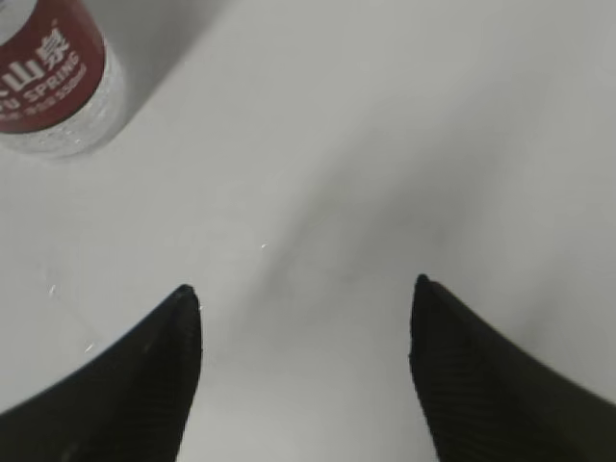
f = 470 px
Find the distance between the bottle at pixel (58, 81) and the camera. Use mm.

171 mm

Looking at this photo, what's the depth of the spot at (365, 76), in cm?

24.1 cm

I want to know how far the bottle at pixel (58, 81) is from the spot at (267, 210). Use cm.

9.8 cm

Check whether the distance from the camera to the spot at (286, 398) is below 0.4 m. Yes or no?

yes

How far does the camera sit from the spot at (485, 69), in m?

0.246 m

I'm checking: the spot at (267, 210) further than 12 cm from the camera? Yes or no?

yes

